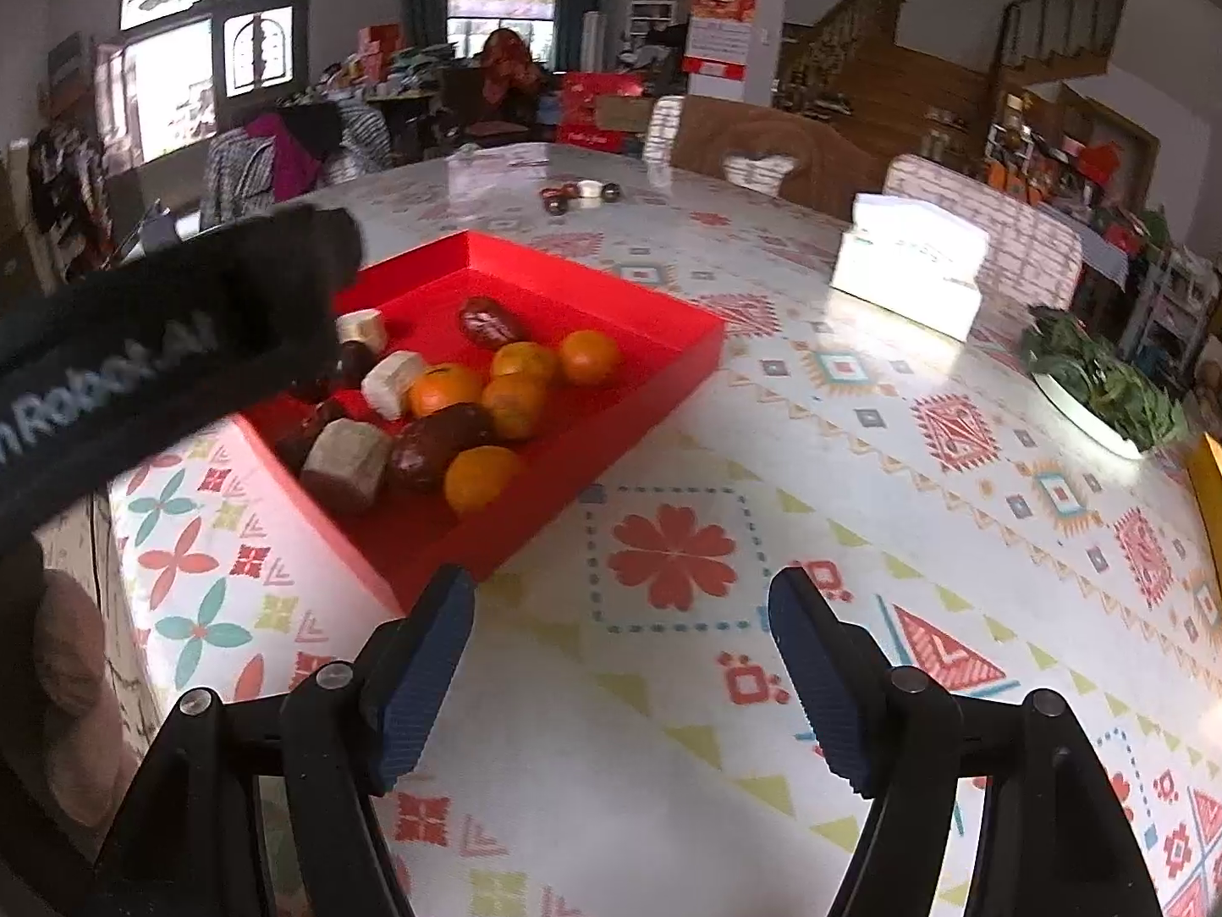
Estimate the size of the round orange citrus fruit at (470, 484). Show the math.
Real size ≈ 3.1 cm
Edges: (451, 507), (501, 447)
Size in pixels = √((501 - 451)² + (507 - 447)²) = 78 px
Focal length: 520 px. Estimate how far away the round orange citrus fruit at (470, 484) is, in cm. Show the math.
Distance from the camera = focal length · real size / size in pixels = 520 · 3.1 / 78 = 20.7 cm
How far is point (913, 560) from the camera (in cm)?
21.1
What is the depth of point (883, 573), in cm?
20.5
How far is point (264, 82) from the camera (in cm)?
317.2
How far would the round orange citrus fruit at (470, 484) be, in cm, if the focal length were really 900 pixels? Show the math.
Distance from the camera = focal length · real size / size in pixels = 900 · 3.1 / 78 = 35.8 cm
